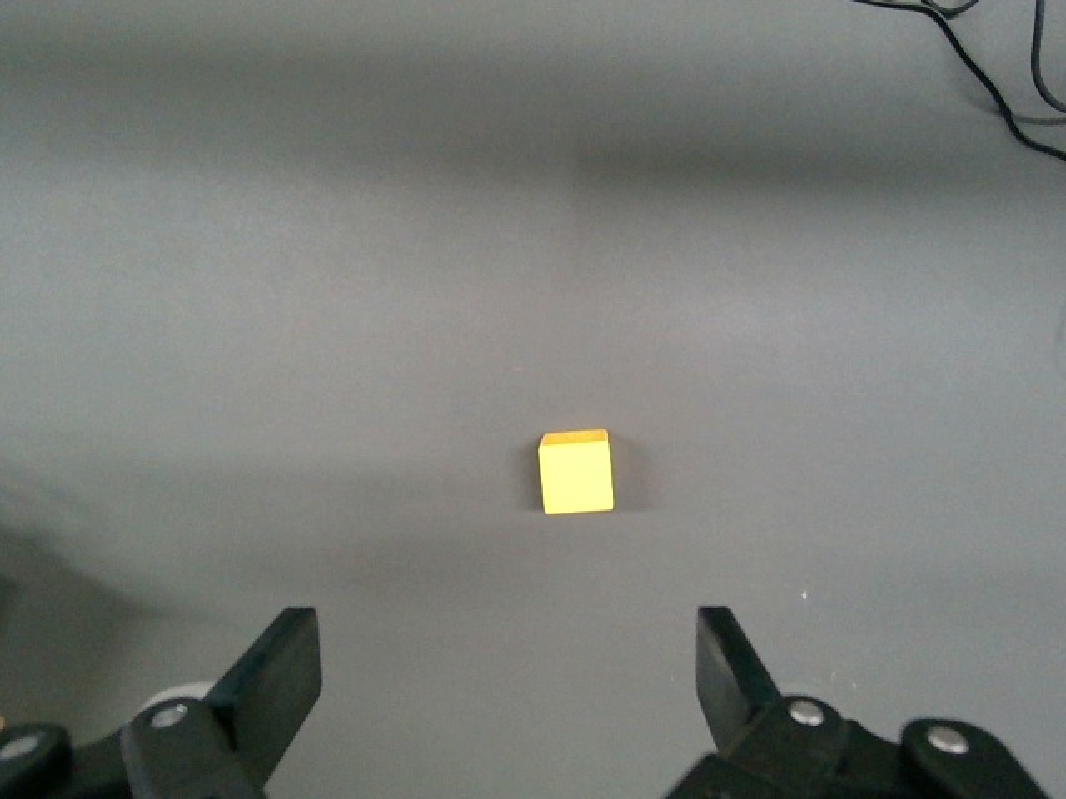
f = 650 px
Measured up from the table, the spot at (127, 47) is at 0.0 inches.
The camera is 19.7 inches above the table.
